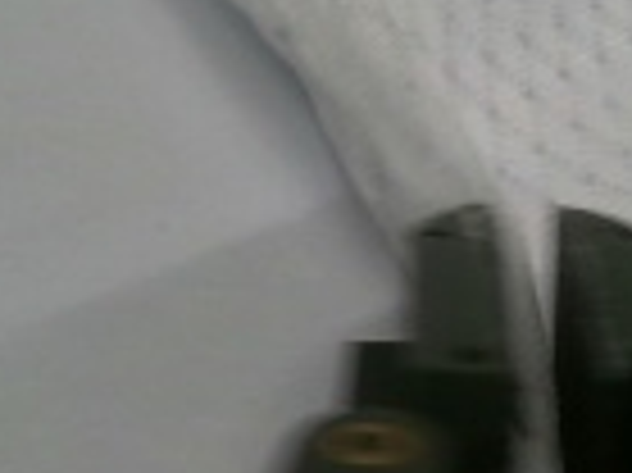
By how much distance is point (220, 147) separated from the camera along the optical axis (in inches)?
4.68

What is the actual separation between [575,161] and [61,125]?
0.193 feet

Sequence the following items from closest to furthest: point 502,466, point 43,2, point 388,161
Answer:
point 502,466 → point 388,161 → point 43,2

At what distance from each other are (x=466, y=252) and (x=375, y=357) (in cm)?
1.7

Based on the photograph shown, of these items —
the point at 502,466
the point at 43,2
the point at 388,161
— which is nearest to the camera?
the point at 502,466

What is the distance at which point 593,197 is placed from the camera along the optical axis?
0.358ft

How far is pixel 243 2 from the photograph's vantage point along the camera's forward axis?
11.4 centimetres

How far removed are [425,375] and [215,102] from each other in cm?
5.6

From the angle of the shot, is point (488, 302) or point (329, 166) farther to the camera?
point (329, 166)

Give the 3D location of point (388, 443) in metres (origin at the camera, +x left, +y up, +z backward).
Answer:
(-0.005, -0.015, -0.071)

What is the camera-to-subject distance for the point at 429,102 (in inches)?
4.24

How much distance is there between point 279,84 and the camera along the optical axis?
0.112 metres

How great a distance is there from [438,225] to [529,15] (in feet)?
0.115

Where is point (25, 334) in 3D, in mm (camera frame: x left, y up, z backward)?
(30, -10, -107)

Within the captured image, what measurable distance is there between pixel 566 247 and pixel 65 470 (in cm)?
5.5

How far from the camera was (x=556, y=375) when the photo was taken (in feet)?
0.299

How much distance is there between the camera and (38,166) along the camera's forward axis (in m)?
0.115

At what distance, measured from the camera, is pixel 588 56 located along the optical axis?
0.386 ft

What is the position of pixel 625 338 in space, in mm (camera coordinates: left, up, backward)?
(-26, -8, -79)

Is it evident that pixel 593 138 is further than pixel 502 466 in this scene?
Yes

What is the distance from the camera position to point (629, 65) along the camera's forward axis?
119 mm
